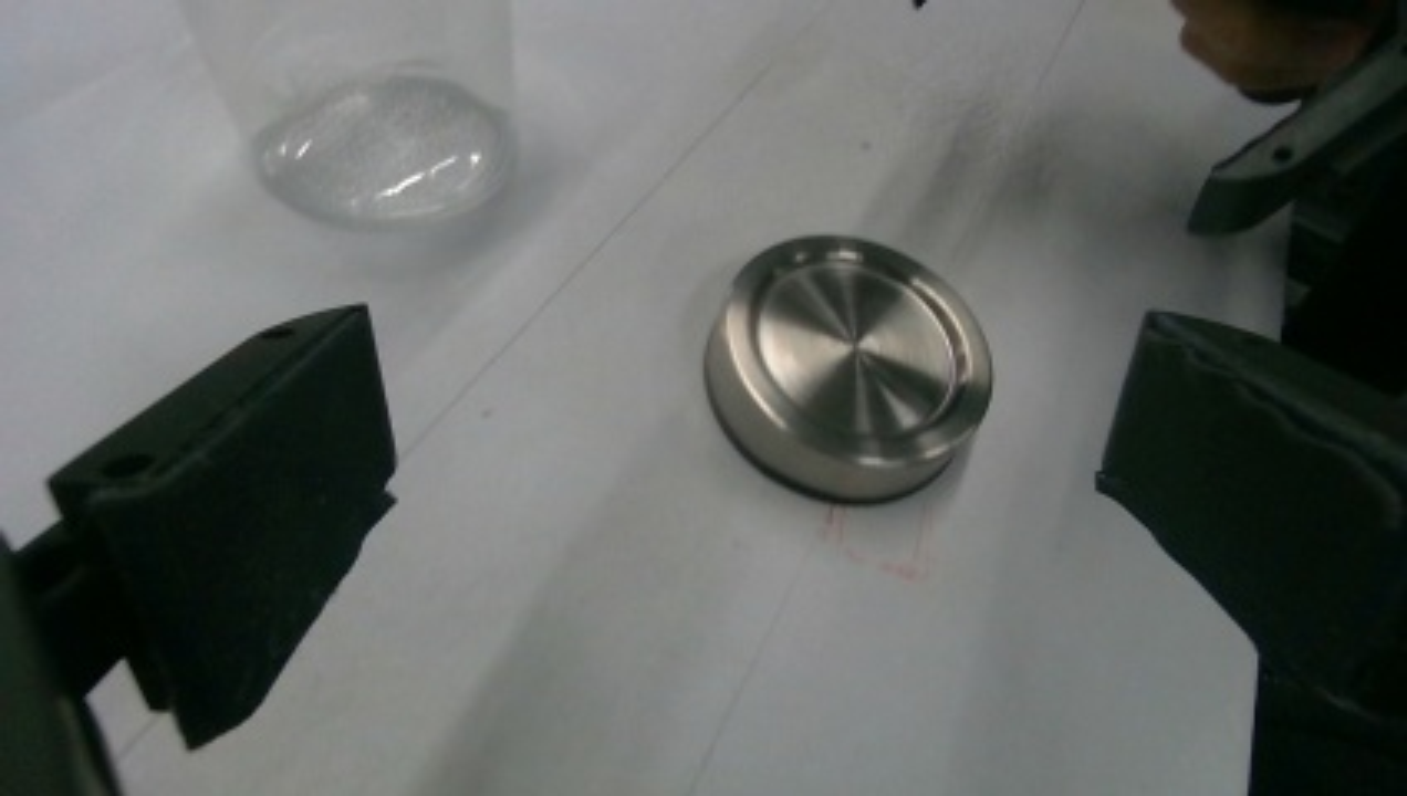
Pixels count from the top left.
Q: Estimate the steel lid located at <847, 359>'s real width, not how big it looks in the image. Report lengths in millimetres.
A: 67
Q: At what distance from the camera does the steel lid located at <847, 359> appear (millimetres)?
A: 180
